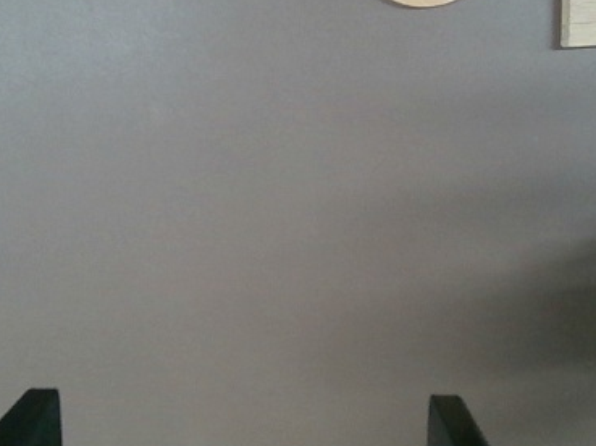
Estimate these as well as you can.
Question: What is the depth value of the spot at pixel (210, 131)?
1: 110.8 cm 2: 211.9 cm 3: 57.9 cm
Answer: 3: 57.9 cm

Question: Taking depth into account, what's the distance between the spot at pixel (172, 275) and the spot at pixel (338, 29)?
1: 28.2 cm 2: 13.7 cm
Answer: 1: 28.2 cm

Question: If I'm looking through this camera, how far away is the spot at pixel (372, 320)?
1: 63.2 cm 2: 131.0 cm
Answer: 1: 63.2 cm

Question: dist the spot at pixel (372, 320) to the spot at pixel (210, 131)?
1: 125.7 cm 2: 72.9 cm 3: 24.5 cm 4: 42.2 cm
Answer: 3: 24.5 cm

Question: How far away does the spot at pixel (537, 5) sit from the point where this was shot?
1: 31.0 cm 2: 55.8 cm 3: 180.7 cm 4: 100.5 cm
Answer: 2: 55.8 cm

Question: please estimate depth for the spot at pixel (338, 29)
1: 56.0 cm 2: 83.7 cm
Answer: 1: 56.0 cm

